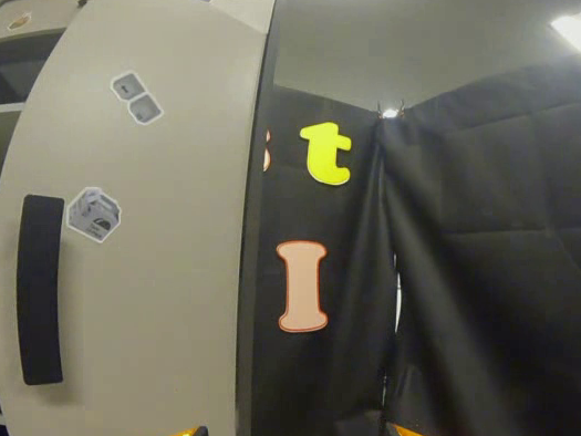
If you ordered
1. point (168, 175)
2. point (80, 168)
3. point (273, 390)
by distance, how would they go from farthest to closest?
point (273, 390)
point (168, 175)
point (80, 168)

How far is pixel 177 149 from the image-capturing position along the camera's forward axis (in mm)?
348

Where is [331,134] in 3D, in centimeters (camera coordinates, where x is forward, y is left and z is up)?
(124.4, -14.3, 34.6)

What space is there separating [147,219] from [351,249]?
907 mm

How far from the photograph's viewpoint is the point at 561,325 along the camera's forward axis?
1.893ft

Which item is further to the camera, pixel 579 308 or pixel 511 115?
pixel 511 115

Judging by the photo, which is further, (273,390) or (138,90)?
(273,390)

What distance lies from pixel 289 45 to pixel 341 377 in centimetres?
142.0

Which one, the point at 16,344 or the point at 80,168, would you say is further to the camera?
the point at 80,168

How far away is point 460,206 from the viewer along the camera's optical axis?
927 mm

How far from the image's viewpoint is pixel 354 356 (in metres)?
1.036

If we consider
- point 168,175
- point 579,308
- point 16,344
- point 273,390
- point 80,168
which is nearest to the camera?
point 16,344

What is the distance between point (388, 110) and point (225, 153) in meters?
1.184

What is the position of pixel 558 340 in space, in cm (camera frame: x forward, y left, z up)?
(57.2, -59.5, -26.9)

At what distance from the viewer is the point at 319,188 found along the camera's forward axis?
1157 mm

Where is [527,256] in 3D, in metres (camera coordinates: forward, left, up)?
(0.707, -0.563, -0.075)

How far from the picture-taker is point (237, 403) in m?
0.347

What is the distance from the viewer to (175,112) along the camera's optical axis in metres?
0.350

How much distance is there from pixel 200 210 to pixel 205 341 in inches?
6.05

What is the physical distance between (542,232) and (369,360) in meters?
0.701

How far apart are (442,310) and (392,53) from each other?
1211mm

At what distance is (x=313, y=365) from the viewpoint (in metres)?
0.993

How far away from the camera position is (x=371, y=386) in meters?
1.010
